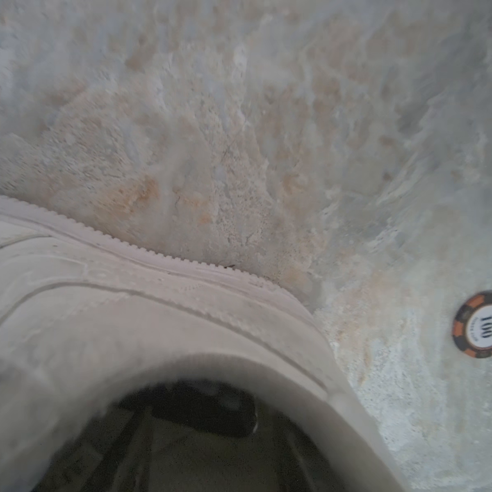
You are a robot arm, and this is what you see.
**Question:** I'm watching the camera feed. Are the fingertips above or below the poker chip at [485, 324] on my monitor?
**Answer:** The fingertips appear below the poker chip at [485, 324] in the photo.

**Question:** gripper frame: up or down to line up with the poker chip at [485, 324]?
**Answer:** Shift down.

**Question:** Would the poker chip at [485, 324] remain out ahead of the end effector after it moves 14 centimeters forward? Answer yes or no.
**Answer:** No.

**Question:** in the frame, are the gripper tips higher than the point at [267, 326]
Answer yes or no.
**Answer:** No.

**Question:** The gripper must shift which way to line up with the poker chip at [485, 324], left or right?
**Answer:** Right, I think.

